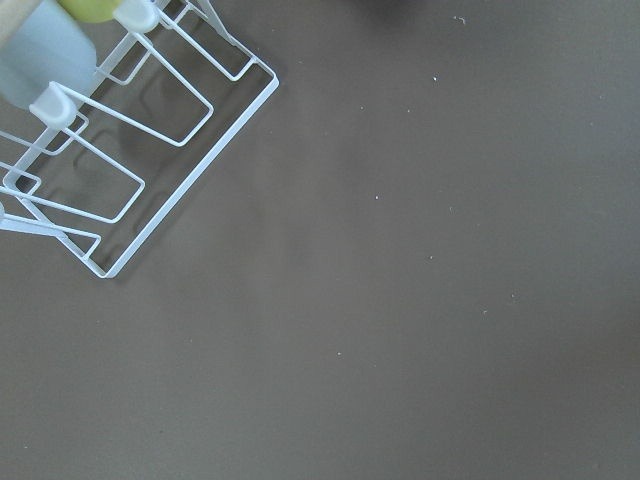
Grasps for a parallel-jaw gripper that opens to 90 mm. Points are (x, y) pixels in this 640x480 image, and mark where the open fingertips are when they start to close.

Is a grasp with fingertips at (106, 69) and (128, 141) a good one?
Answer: No

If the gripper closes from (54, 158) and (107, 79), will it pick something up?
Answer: Yes

